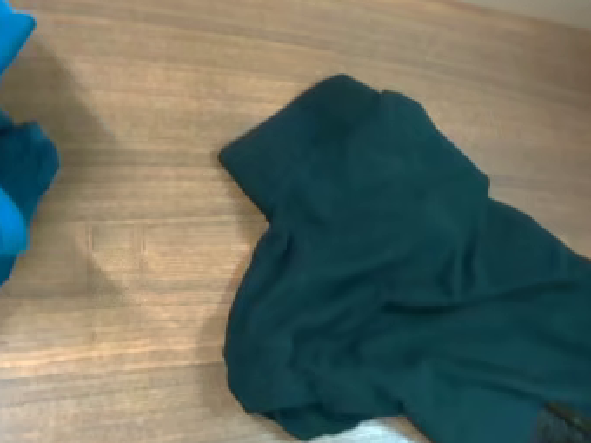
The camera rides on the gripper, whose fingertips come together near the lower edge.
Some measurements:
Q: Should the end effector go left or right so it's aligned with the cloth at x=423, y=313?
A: right
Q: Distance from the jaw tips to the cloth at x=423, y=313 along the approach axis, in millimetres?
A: 324
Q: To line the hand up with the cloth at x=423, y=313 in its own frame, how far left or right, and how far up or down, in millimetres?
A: right: 137, down: 199
